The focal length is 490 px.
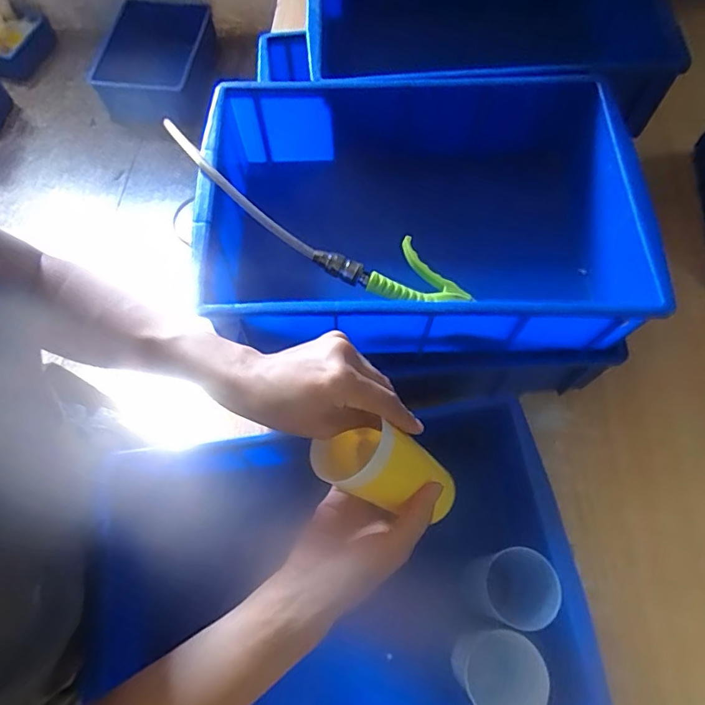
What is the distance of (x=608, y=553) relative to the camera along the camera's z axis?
52.6 cm

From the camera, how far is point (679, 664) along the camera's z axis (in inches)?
18.96

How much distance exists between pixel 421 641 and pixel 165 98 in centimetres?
170.8

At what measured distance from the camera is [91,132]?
1657 millimetres

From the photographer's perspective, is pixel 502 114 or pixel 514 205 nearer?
pixel 502 114

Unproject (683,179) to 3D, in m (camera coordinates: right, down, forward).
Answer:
(0.471, -0.247, 0.697)

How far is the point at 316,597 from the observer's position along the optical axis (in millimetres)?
331

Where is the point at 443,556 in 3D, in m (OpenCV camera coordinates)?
(0.091, 0.204, 0.491)

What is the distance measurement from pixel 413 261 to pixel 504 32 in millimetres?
516

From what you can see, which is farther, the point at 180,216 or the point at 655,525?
the point at 180,216

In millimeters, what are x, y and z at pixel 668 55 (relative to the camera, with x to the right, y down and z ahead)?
(318, -299, 493)

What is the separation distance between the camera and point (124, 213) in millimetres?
1614

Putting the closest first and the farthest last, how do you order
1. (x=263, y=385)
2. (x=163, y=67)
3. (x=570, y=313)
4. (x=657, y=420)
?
(x=263, y=385), (x=570, y=313), (x=657, y=420), (x=163, y=67)

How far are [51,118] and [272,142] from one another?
1.595m

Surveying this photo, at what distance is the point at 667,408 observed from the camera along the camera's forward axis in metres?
0.562

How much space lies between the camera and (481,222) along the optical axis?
604 millimetres

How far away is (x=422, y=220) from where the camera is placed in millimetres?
633

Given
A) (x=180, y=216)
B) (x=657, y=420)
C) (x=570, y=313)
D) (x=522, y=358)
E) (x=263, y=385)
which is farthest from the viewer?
(x=180, y=216)

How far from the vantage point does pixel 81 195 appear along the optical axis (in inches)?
63.85

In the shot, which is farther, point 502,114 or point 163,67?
point 163,67

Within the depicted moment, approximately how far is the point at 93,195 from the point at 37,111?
1.321 ft

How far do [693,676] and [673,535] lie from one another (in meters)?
0.129

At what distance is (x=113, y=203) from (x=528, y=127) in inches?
59.08
